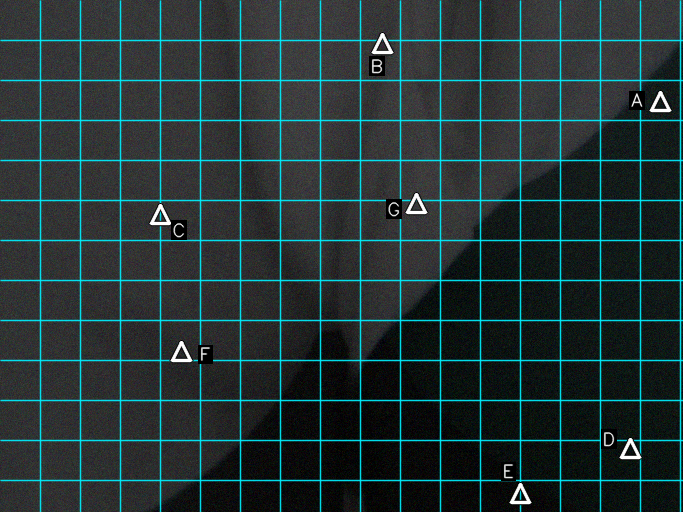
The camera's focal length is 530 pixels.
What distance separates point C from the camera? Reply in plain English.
The camera's distance to point C comes out to 5.7 in.
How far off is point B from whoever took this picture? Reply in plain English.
Looking through the camera, point B is about 5.2 in away.
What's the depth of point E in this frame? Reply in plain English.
Point E appears at a camera distance of 2.4 in.
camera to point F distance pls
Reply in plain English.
The camera's distance to point F comes out to 5.9 in.
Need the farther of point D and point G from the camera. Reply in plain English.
Given point D and point G, the farther one from the lens is point D.
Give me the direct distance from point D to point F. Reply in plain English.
The Euclidean distance from point D to point F measures 5.3 in.
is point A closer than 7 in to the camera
Yes.
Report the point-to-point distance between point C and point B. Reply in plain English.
The distance of point C from point B is about 2.9 in.
